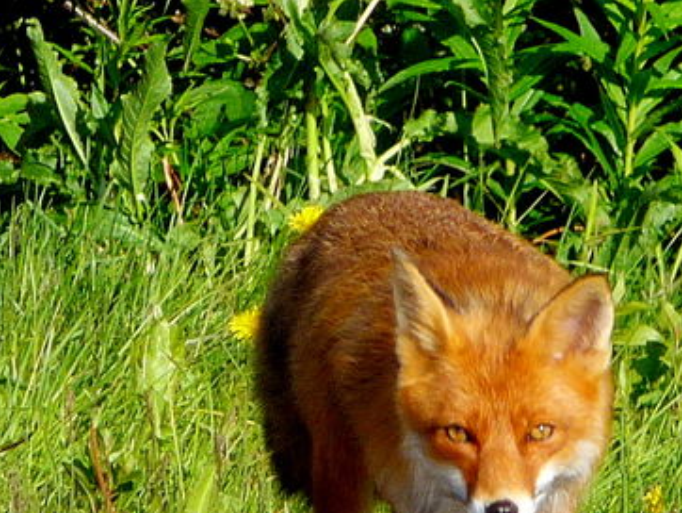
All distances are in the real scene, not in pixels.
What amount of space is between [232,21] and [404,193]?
778 centimetres

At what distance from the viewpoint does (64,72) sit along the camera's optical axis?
22.5m

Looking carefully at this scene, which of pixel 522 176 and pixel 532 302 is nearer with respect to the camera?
pixel 532 302

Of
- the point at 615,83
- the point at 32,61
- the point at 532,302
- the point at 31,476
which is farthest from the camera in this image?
the point at 32,61

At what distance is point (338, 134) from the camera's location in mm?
18686

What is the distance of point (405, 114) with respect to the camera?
782 inches

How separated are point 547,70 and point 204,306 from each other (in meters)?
3.50

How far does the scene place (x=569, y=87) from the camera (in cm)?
1986

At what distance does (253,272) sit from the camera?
55.5 feet

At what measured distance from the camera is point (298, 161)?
62.1 feet

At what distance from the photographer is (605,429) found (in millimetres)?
10859

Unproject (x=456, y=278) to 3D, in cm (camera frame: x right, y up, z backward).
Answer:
(31, -6, -1124)

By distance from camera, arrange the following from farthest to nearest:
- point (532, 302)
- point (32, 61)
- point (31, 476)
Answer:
point (32, 61)
point (31, 476)
point (532, 302)

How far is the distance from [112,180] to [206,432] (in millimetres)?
4329

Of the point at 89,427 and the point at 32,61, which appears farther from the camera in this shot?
the point at 32,61

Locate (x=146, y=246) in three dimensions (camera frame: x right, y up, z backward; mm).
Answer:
(-802, 42, -17496)

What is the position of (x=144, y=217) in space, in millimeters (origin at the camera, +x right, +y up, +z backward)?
(-856, 168, -18486)

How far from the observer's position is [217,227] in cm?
1782

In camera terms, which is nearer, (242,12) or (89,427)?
(89,427)

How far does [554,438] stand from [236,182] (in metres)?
9.27

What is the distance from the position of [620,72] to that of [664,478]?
4747mm

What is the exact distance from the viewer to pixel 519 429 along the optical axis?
398 inches

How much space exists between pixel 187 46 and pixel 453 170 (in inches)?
79.5
